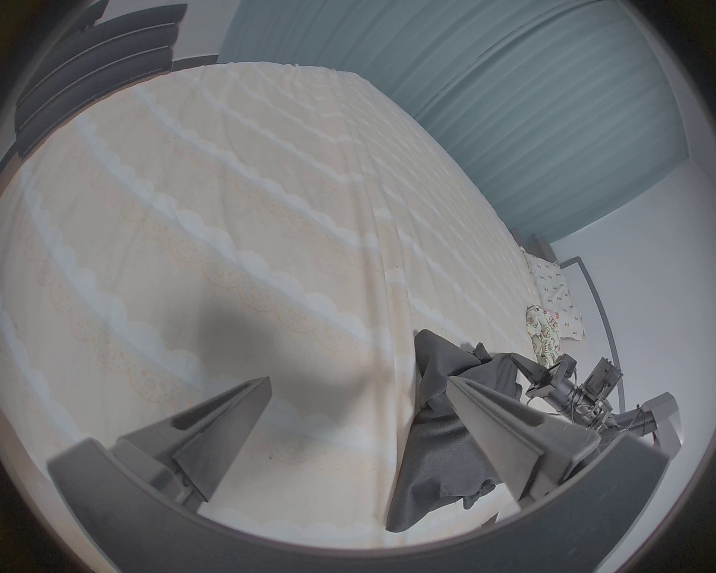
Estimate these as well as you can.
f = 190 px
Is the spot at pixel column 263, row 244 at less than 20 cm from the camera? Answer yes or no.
yes
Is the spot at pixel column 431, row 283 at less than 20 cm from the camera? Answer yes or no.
no
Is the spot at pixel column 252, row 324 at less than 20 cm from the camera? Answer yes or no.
yes
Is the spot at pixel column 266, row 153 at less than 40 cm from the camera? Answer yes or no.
yes
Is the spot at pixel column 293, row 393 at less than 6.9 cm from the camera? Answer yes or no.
no
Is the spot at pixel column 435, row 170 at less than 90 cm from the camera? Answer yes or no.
yes
